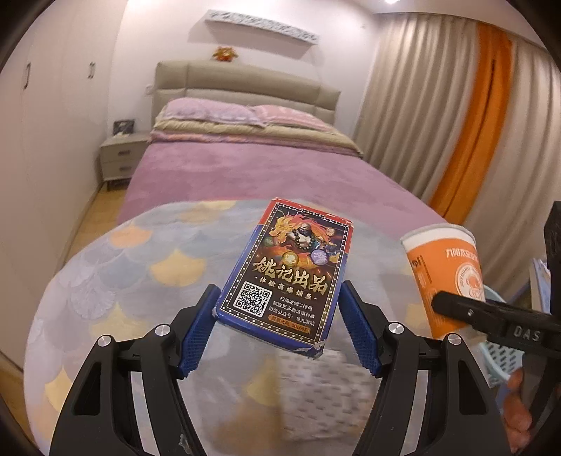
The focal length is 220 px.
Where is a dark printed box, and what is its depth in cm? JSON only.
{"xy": [279, 295], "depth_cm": 11.4}
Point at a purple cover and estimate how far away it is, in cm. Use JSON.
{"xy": [172, 171], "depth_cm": 82.2}
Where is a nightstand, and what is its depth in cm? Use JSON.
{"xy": [121, 152], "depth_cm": 135.2}
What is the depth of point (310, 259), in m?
0.13
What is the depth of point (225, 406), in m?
0.12
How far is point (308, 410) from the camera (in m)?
0.13
